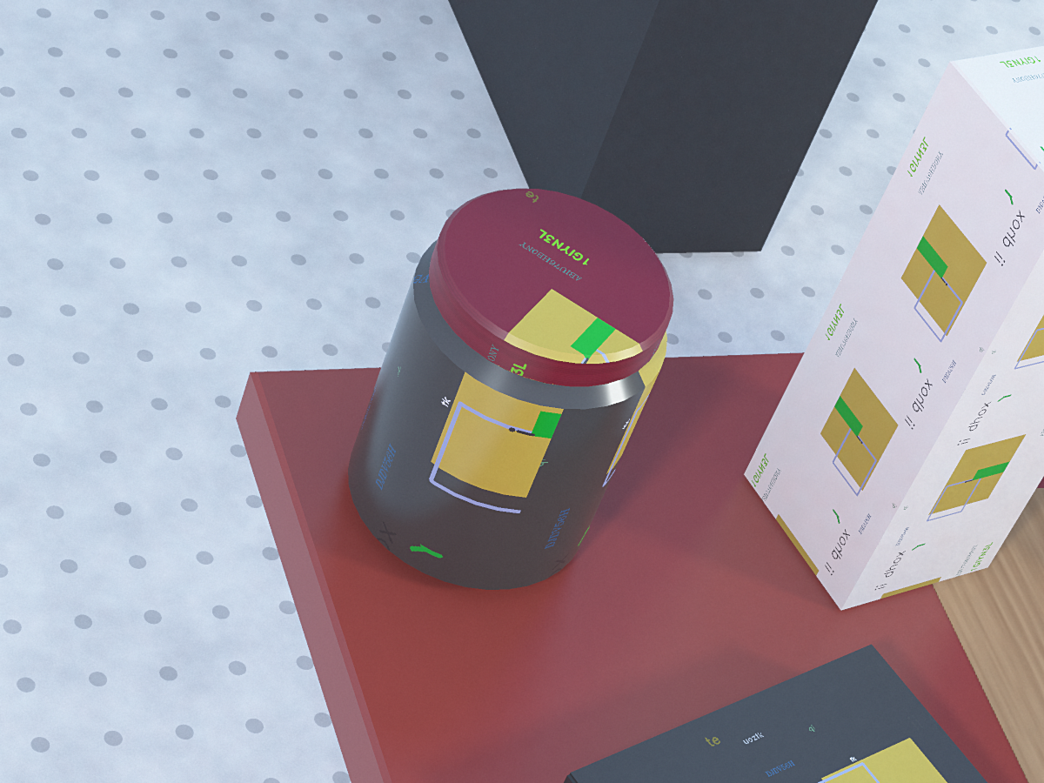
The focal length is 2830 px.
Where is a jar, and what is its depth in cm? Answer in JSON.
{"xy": [510, 388], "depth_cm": 92.0}
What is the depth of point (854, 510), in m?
1.017
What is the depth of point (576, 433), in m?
0.934
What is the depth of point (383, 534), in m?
0.986
